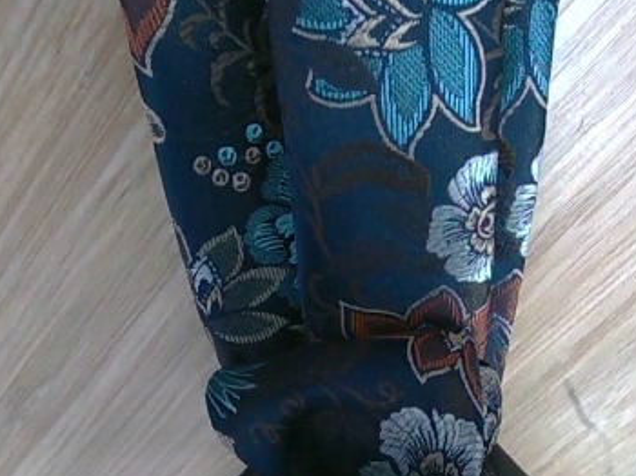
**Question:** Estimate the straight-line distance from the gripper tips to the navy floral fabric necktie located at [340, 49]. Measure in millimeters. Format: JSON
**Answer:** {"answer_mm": 81}

